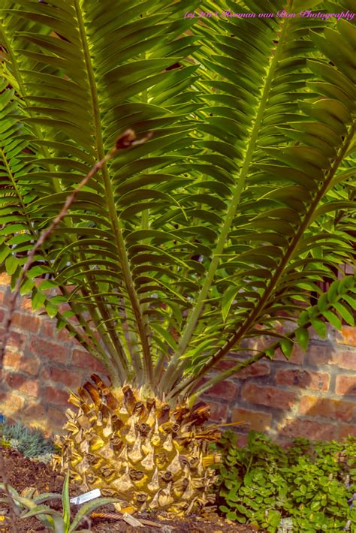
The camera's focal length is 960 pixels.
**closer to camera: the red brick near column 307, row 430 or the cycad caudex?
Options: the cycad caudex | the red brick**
the cycad caudex

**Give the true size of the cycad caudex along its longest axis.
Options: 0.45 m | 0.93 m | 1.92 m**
0.45 m

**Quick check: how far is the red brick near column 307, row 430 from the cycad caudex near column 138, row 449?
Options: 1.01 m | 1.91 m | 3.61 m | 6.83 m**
1.01 m

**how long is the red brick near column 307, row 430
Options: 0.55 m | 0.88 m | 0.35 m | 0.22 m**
0.22 m

